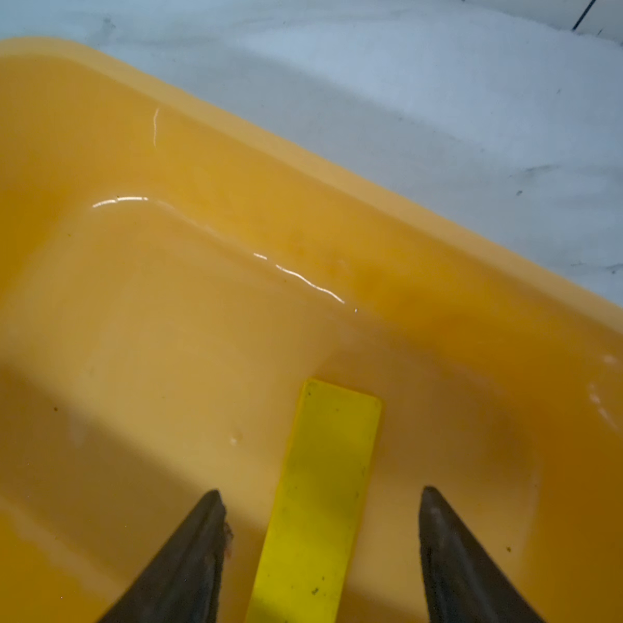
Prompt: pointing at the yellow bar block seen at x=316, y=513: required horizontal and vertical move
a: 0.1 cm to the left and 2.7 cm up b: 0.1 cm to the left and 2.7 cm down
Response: b: 0.1 cm to the left and 2.7 cm down

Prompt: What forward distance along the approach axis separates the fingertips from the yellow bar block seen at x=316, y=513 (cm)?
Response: 1.8 cm

